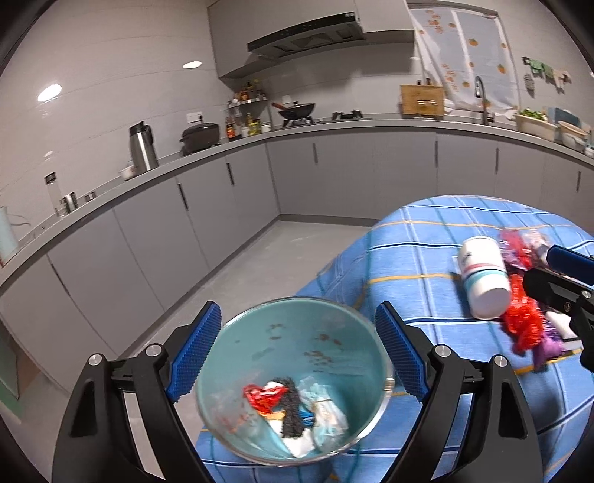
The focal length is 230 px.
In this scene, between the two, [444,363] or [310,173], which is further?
[310,173]

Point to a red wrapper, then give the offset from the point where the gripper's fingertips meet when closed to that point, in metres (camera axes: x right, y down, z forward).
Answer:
(266, 395), offset (-0.050, 0.209, 0.178)

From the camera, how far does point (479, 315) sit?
18.9 centimetres

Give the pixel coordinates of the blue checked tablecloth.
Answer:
[426, 253]

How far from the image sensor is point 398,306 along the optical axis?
24.3 centimetres

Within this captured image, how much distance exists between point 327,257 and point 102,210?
4.213ft

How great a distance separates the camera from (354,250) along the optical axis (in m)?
0.416

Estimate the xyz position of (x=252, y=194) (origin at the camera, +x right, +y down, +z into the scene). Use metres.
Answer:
(-0.330, -0.367, 1.629)

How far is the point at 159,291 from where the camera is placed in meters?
1.041

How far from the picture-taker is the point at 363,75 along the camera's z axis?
150.1 cm

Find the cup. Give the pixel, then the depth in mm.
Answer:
(482, 275), 188 mm

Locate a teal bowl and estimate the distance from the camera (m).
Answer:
[297, 334], 0.339 m

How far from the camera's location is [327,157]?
1.515m

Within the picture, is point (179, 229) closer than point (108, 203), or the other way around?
point (108, 203)

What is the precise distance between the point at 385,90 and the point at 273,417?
6.962ft

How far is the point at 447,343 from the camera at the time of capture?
17.7 centimetres

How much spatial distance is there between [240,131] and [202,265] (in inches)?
55.73

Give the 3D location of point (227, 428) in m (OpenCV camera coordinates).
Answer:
(-0.079, 0.207, 0.187)

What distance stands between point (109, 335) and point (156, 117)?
152.9cm

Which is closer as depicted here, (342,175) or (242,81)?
(342,175)

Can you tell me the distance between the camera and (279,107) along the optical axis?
57.33 inches
